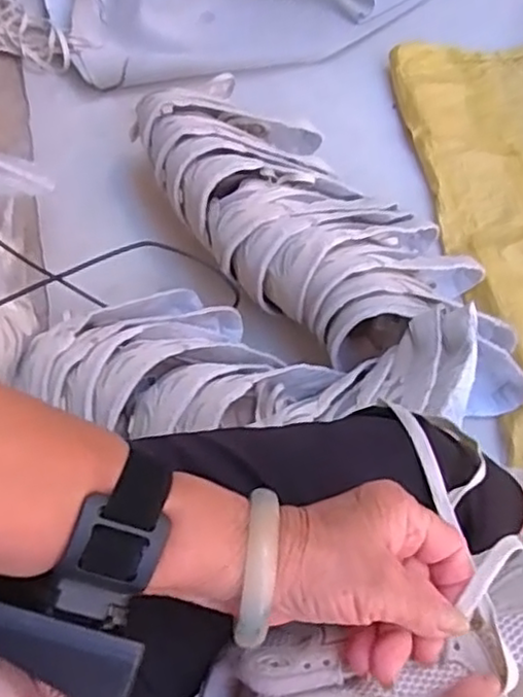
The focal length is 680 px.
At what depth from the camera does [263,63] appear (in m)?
0.982

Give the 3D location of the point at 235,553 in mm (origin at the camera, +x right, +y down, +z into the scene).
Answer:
(-10, 84, 284)

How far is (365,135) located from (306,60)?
0.475 ft

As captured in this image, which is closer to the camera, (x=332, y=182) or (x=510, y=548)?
(x=510, y=548)

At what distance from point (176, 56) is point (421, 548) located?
86.5cm

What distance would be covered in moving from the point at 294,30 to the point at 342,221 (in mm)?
406

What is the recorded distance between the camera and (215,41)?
1000mm

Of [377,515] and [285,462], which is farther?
[285,462]

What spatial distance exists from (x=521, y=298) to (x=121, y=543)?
660 mm

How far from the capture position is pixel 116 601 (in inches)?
11.42

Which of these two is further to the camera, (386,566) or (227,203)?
(227,203)

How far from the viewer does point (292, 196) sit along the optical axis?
2.522ft

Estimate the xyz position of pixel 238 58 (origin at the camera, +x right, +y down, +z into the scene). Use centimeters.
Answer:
(-3.2, -42.1, 98.8)

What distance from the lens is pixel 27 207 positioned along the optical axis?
940 mm

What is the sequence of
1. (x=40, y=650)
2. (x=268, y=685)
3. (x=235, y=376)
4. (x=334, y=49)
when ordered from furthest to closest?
1. (x=334, y=49)
2. (x=235, y=376)
3. (x=268, y=685)
4. (x=40, y=650)

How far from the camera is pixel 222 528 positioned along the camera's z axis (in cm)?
28.5

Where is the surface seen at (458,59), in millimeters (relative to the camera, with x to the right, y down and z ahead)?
(281, -412, 956)

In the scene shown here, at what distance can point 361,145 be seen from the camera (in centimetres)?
95.0

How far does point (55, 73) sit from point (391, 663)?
37.82 inches

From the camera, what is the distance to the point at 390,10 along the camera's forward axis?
1015mm

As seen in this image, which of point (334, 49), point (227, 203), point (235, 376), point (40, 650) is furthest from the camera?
point (334, 49)

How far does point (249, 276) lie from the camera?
77.9 centimetres

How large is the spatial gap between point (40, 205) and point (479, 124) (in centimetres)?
61.4
